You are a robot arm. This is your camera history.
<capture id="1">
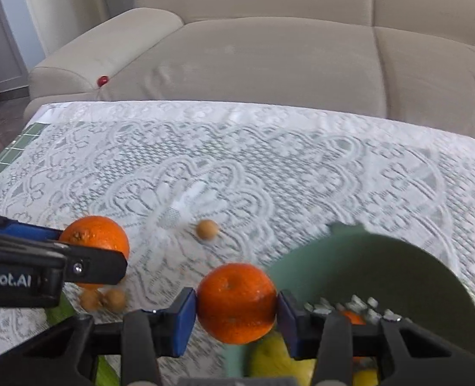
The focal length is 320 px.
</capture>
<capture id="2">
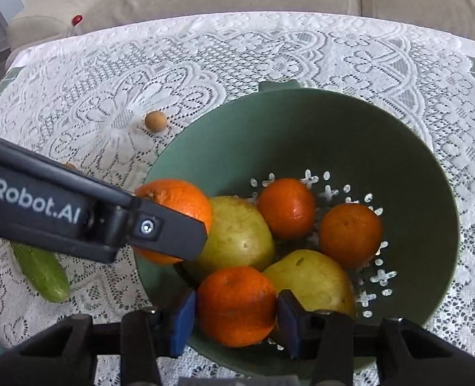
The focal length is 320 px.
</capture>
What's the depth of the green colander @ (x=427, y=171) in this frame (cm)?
18.4 centimeters
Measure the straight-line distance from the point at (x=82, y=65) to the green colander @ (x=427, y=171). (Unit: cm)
56.9 centimeters
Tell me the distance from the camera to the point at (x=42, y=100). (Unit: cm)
48.1 centimeters
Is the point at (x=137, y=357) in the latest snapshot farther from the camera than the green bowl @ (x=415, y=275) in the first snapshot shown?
no
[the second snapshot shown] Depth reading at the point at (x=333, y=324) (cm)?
8.8 centimeters
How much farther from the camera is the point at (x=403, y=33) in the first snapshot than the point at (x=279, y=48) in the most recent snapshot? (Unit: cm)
42.9 centimeters
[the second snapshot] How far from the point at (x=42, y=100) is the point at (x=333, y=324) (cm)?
58.1 centimeters
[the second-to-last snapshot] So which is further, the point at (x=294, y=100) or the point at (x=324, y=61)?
the point at (x=324, y=61)
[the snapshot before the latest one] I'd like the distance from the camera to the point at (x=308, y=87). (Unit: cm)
62.8 centimeters
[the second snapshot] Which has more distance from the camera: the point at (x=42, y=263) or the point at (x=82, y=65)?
the point at (x=82, y=65)
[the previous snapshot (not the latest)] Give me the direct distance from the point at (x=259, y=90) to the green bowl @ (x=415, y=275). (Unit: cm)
49.2 centimeters
